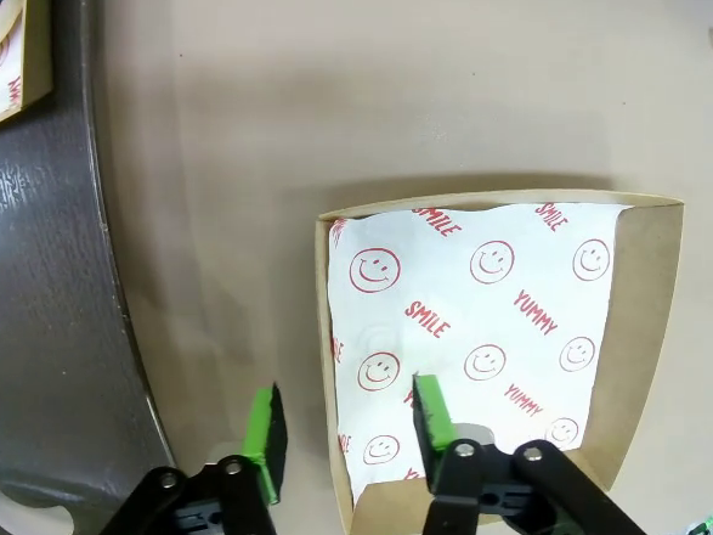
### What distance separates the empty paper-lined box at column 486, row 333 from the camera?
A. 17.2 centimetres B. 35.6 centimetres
A

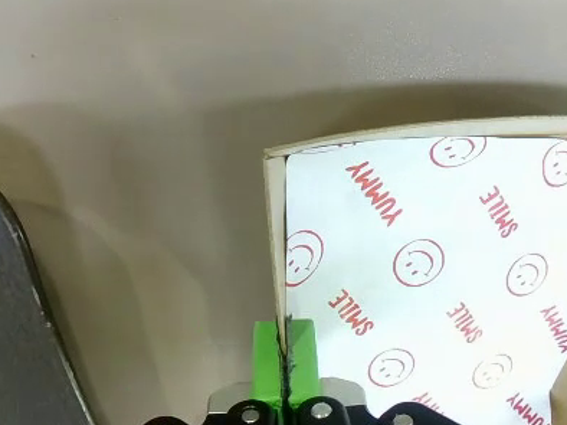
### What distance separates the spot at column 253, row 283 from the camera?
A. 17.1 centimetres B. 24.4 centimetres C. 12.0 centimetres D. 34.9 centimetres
A

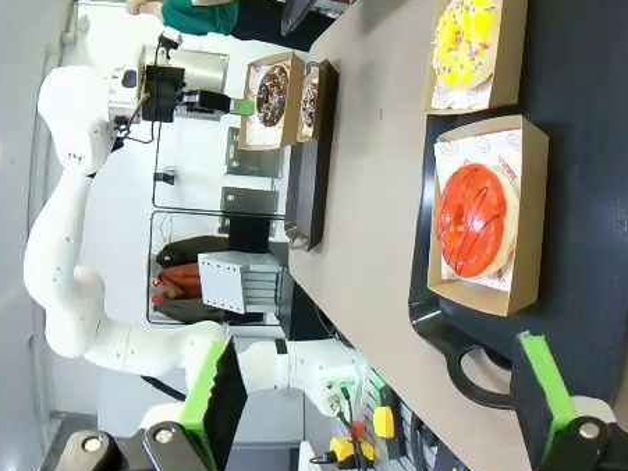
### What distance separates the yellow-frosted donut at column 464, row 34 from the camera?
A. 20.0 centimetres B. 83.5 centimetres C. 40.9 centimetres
C

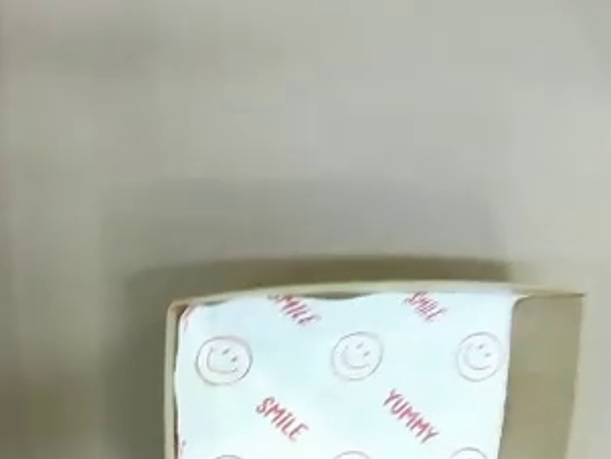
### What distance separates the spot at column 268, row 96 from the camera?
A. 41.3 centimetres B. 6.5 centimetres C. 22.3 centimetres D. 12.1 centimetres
C

